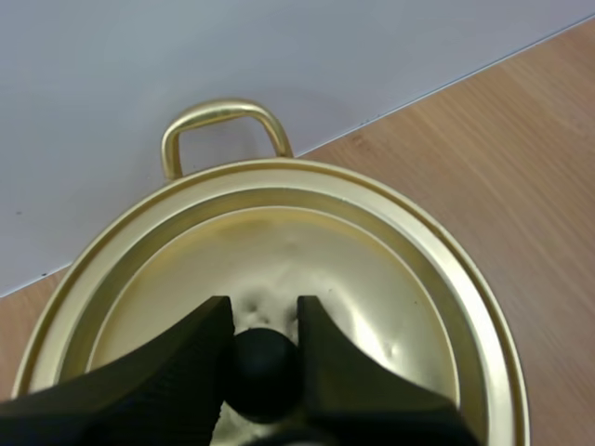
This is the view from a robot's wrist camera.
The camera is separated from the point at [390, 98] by 242 mm.
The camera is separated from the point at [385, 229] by 145 mm.
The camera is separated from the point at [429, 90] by 261 mm.
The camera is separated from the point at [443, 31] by 207 mm.
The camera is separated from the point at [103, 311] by 136 mm.
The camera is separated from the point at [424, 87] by 253 mm.
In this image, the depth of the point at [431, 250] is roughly 140 mm.
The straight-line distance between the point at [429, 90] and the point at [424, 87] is 11 mm.
